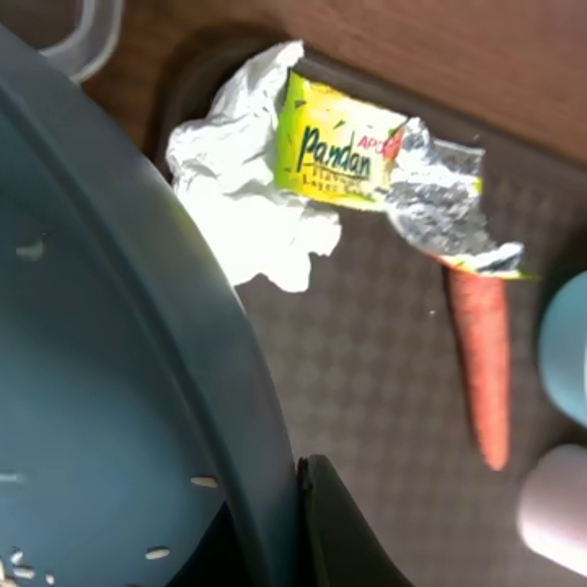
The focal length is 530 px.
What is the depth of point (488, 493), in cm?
33.1
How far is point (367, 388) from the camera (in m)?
0.29
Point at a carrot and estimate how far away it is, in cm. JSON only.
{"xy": [478, 292], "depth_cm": 28.4}
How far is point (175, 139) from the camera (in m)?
0.23
